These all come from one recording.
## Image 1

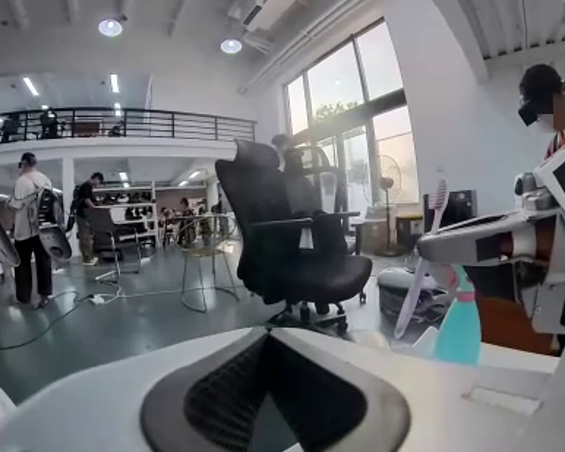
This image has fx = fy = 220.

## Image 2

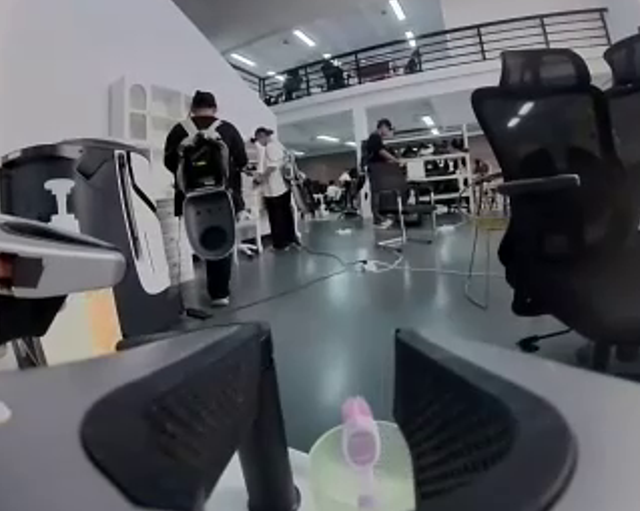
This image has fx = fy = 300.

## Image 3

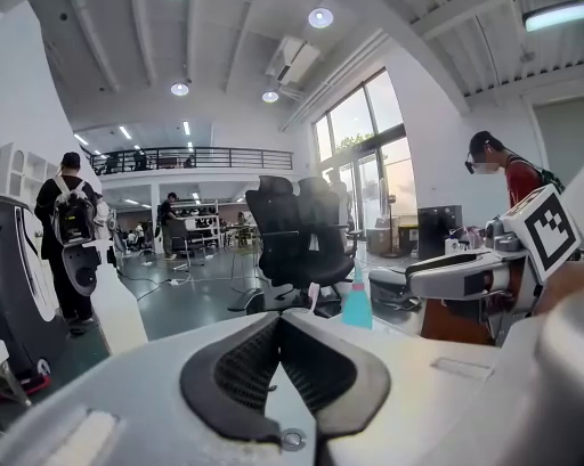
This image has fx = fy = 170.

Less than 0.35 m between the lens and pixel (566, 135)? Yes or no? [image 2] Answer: No.
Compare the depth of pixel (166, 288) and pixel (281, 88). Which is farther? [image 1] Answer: That would be pixel (281, 88).
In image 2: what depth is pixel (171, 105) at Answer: 2.61 m from the camera.
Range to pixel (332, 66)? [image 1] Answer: It's 4.48 m away.
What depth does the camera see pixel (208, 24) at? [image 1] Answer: 4.17 m, roughly.
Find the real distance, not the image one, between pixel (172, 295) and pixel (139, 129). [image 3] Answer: About 6.58 m, straight-line.
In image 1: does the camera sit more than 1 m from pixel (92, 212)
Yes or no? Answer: Yes.
